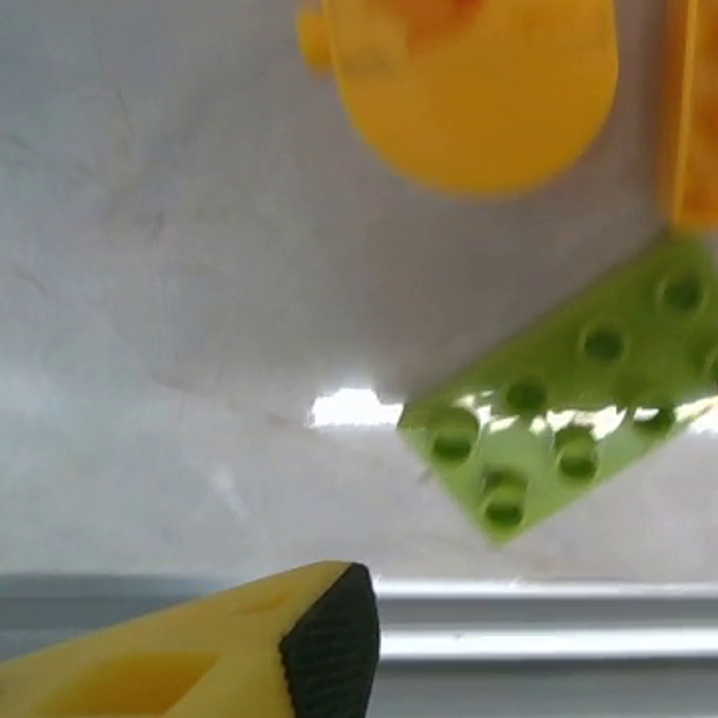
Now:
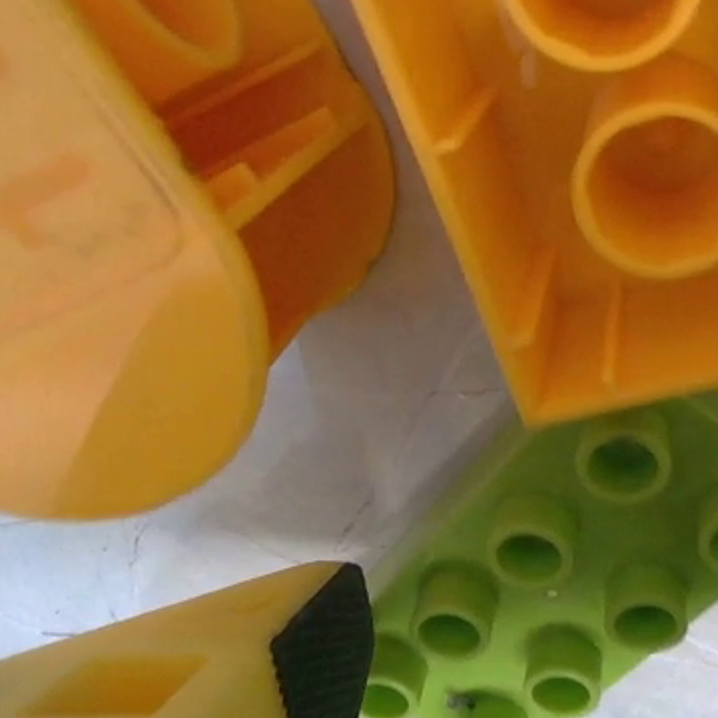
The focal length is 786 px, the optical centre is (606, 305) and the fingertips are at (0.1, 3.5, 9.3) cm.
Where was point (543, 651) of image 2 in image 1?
[568, 442]
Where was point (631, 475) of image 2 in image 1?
[681, 308]
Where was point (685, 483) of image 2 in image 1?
[706, 324]
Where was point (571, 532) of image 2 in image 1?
[632, 340]
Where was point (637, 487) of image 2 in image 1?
[681, 316]
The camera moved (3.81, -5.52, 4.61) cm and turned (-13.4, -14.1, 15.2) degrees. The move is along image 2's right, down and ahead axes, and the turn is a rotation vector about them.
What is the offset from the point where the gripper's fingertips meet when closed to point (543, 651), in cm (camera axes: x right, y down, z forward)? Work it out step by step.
In image 1: (568, 442)
Lens distortion: small
Without the rotation = (568, 442) rotated by (13.4, 14.1, -15.2) degrees = (775, 238)
Parallax in y = 238 - 651 = -413 px
Pixels from centre = 238 - 305 = -67 px
Depth = (focal length * move down - pixels from centre * move ahead) / parallax = (786 * (-5.52) - (-67) * 4.61) / (-413) = (-4338.72 - (-308.87)) / (-413) = -4029.85 / (-413) = 9.8 cm
Right of the camera = (x - centre x) * depth / focal length = (543 - 606) * 9.8 / 786 = -0.8 cm
Down from the camera = (y - centre y) * depth / focal length = (651 - 305) * 9.8 / 786 = 4.3 cm
From the fingertips = (right, down, depth) - fingertips = (-0.8, 4.3, 9.8) - (0.1, 3.5, 9.3) = (-0.9, 0.8, 0.5) cm
Would the fingertips close on that exact spot? yes
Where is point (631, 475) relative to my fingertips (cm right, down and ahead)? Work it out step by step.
In image 1: (681, 308)
Lens distortion: small
Without the rotation = (681, 308) rotated by (13.4, 14.1, -15.2) degrees = (861, 68)
Parallax in y = 68 - 475 = -407 px
Pixels from centre = 68 - 305 = -237 px
Depth = (focal length * move down - pixels from centre * move ahead) / parallax = (786 * (-5.52) - (-237) * 4.61) / (-407) = (-4338.72 - (-1092.57)) / (-407) = -3246.15 / (-407) = 8.0 cm
Right of the camera = (x - centre x) * depth / focal length = (631 - 606) * 8.0 / 786 = 0.3 cm
Down from the camera = (y - centre y) * depth / focal length = (475 - 305) * 8.0 / 786 = 1.7 cm
From the fingertips = (right, down, depth) - fingertips = (0.3, 1.7, 8.0) - (0.1, 3.5, 9.3) = (0.2, -1.8, -1.3) cm
Would the fingertips close on that exact spot? no
